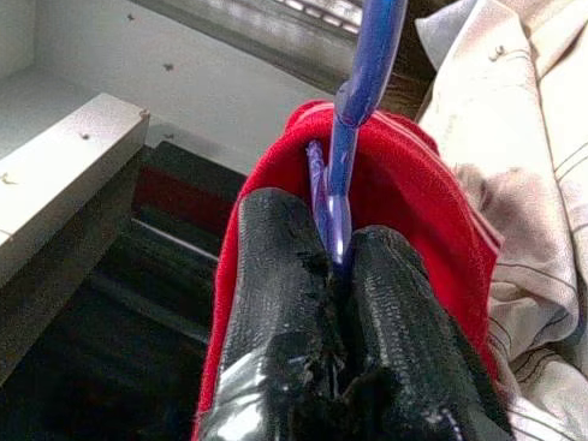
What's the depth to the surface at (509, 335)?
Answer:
around 21 centimeters
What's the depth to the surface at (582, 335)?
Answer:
around 20 centimeters
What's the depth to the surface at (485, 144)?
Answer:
around 27 centimeters
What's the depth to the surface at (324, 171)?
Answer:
around 10 centimeters
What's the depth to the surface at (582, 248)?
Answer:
around 20 centimeters
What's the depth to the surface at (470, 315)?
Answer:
around 16 centimeters
